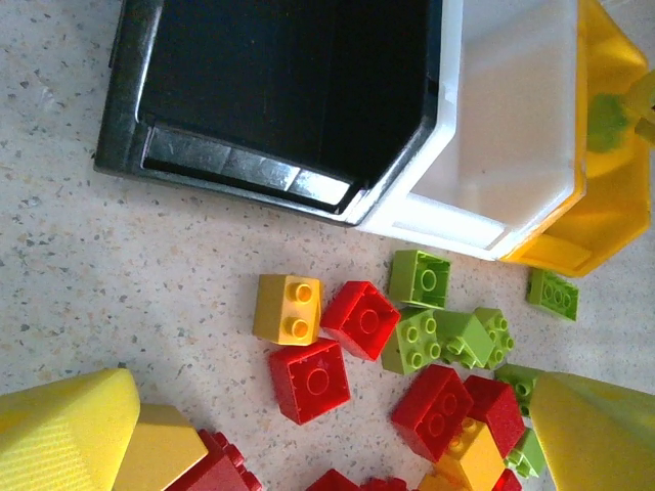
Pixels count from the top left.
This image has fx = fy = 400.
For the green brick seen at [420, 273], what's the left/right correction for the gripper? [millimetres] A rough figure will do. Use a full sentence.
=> The horizontal offset in the image from the tool tip to the green brick seen at [420, 273] is 52 millimetres to the right.
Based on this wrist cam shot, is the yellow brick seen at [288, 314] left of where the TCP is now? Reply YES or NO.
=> YES
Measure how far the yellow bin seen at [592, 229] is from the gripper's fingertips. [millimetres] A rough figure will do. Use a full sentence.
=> From the fingertips, the distance to the yellow bin seen at [592, 229] comes to 321 millimetres.
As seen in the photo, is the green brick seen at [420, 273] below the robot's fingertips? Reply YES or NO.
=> NO.
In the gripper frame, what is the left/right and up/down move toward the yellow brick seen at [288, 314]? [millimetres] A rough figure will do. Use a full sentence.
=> To center the yellow brick seen at [288, 314] on the tool axis, the gripper moves 21 millimetres to the left and 38 millimetres down.
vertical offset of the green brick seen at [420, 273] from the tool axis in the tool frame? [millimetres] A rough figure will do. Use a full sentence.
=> The TCP, moving up or down in the end effector's frame to center on the green brick seen at [420, 273], needs to go 52 millimetres down.
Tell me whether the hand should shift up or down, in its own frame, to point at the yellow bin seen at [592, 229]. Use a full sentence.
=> In the gripper frame, the vertical direction toward the yellow bin seen at [592, 229] is down.
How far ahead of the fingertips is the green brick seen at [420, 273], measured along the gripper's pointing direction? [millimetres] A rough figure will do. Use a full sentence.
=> The remaining forward travel before the fingers are even with the green brick seen at [420, 273] is 140 millimetres.
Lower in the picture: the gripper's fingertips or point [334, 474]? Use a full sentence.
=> In the picture, point [334, 474] appears lower than the gripper's fingertips.
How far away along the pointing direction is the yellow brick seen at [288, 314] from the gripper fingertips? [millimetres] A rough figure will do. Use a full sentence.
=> Along the gripper's pointing direction, the yellow brick seen at [288, 314] lies ahead of the fingertips by 80 millimetres.
